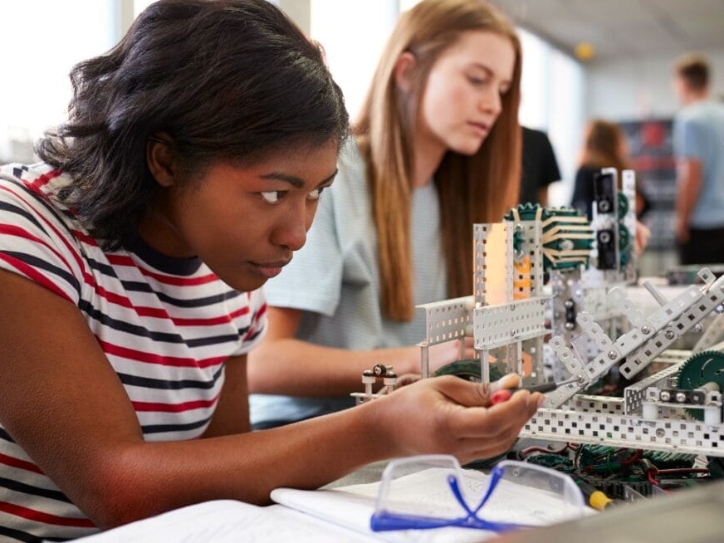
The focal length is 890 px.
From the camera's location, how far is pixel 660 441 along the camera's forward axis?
3.10 feet

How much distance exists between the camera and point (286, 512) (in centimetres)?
77

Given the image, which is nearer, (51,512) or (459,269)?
(51,512)

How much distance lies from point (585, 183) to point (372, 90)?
6.16 feet

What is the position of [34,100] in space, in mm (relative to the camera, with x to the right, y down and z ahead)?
(-1185, -620, 3255)

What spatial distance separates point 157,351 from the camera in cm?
106

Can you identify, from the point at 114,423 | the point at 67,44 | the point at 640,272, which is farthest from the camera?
the point at 67,44

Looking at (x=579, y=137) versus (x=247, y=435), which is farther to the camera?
(x=579, y=137)

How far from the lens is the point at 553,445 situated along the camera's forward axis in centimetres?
104

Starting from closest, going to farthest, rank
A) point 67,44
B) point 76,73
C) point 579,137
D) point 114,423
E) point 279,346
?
point 114,423 < point 76,73 < point 279,346 < point 67,44 < point 579,137

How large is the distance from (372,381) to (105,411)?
1.12ft

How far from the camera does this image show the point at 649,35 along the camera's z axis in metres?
8.86

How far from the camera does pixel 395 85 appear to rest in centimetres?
183

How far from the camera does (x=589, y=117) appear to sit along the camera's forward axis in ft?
33.4

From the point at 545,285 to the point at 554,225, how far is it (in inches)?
6.0

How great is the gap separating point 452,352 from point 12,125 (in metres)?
2.36

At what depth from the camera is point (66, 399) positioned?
32.0 inches

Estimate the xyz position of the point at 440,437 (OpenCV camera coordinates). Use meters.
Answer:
(0.07, 0.14, 0.75)

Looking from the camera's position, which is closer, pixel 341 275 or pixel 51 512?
pixel 51 512

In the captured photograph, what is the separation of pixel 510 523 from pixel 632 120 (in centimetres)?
923

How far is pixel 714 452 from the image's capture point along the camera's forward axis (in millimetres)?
910

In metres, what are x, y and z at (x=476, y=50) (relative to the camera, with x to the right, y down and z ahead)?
(0.23, -0.44, 1.79)

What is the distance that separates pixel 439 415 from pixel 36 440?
14.7 inches
